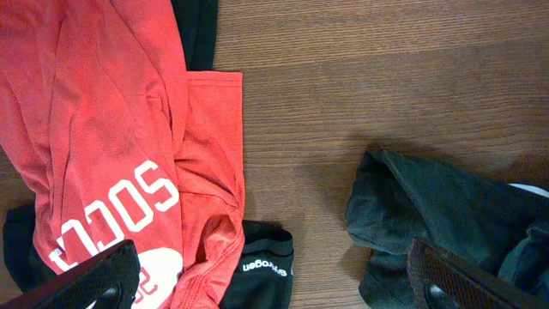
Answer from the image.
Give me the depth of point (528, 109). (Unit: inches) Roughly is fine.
It's about 10 in away.
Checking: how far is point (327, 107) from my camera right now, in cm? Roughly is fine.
Close to 28 cm.
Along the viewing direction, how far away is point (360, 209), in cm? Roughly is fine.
Maybe 24 cm.
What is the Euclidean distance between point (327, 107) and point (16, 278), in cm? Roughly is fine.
About 38 cm apart.
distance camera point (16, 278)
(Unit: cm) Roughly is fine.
That's 30 cm.
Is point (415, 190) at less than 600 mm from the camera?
Yes
